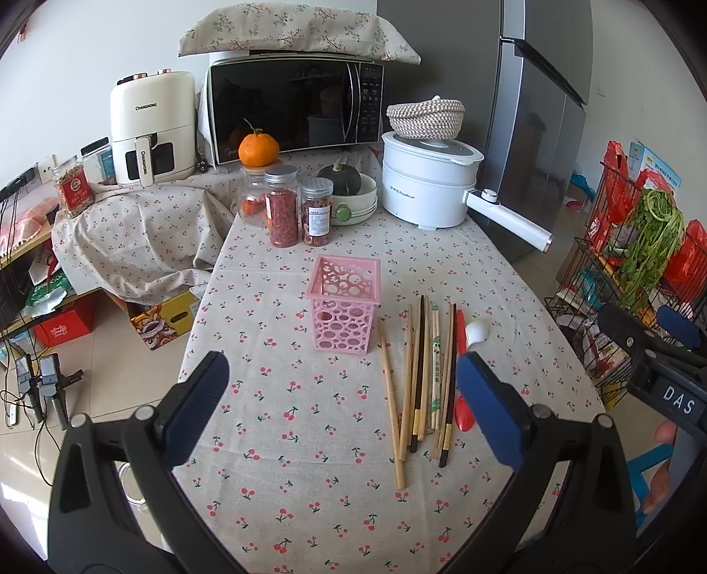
> wondering how long the pink perforated holder at (344, 319) is
No need to be exact. Use a full sentence.
Tip to tip, the pink perforated holder at (344, 319) measures about 12cm.
> Compare the depth of the wooden chopstick at (381, 334) and the microwave at (310, 100); which is closer to the camera? Use a full sentence.
Of the microwave at (310, 100) and the wooden chopstick at (381, 334), the one nearer the lens is the wooden chopstick.
> how wide would u say the pink perforated holder at (344, 319) is
No need to be exact. Use a full sentence.
For the pink perforated holder at (344, 319), the width is 7cm.
> How far does the fridge at (531, 106) lie from the point of view of this shot? No need to be exact. Use a full sentence.
From the viewpoint of this photo, the fridge at (531, 106) is 48cm away.
